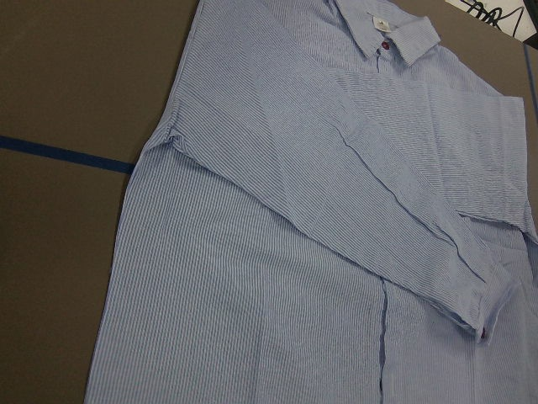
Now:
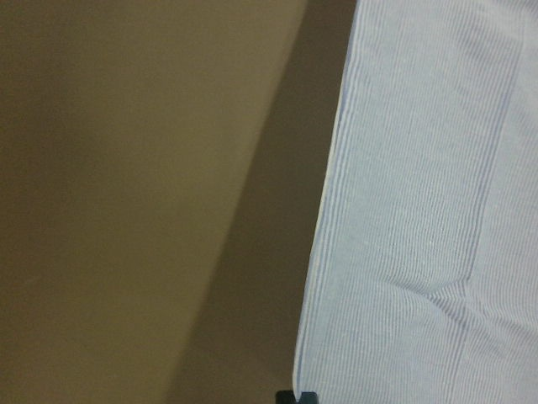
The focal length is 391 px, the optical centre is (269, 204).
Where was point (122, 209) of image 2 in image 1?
out of view
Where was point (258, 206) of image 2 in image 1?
out of view
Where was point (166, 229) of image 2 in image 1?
out of view
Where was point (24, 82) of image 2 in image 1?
out of view
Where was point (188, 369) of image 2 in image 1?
out of view
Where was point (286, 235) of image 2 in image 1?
out of view
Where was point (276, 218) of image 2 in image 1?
out of view
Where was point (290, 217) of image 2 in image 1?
out of view
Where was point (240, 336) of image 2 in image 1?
out of view
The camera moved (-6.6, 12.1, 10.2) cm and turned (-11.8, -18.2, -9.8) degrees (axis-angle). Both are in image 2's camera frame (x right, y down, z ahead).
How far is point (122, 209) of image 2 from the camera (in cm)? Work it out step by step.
Same point in image 1: out of view, so can't triangulate
Depth by eye ≈ 20.8 cm
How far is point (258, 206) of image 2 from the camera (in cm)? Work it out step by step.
Same point in image 1: out of view, so can't triangulate
Depth by eye ≈ 21.9 cm
